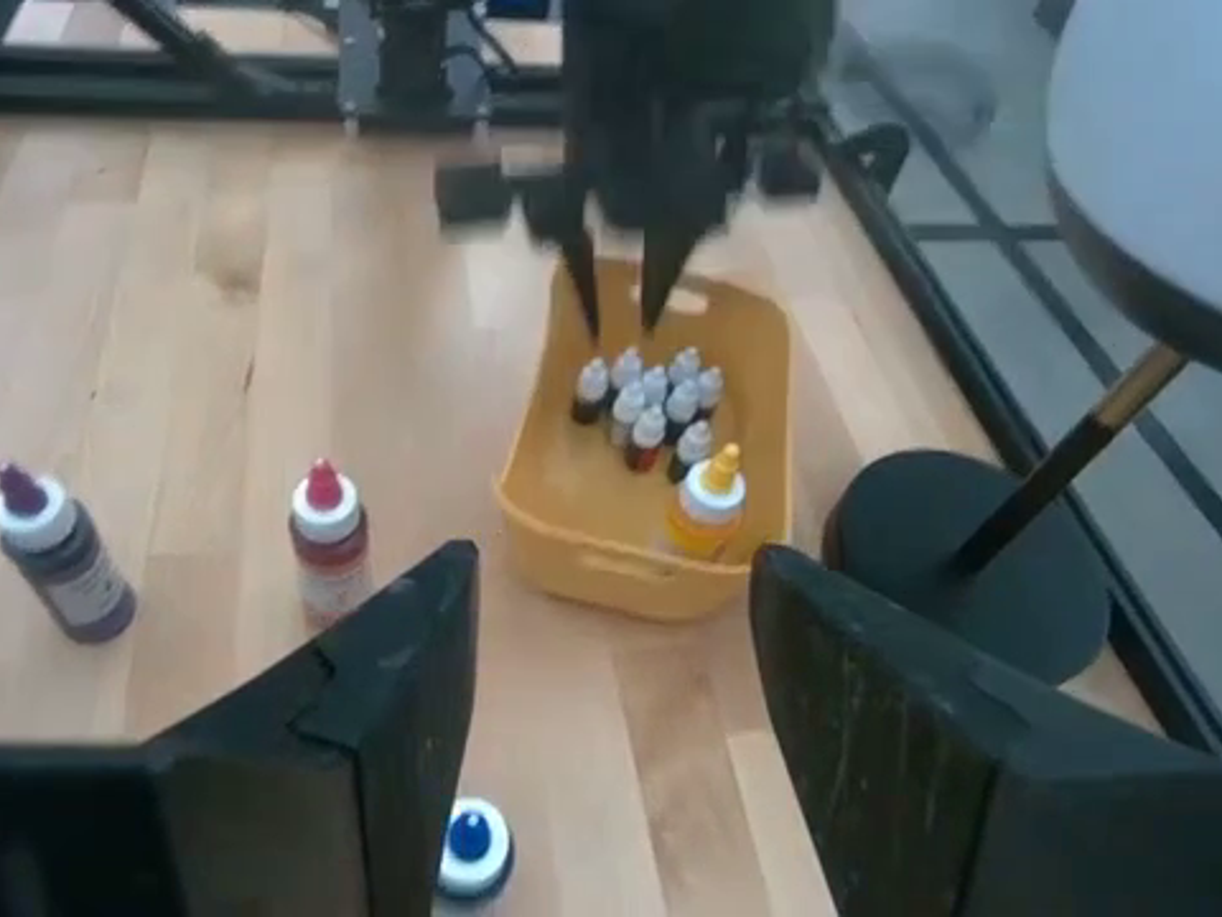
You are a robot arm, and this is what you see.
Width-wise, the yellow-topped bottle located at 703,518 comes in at 31 mm.
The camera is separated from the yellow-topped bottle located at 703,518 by 375 mm.
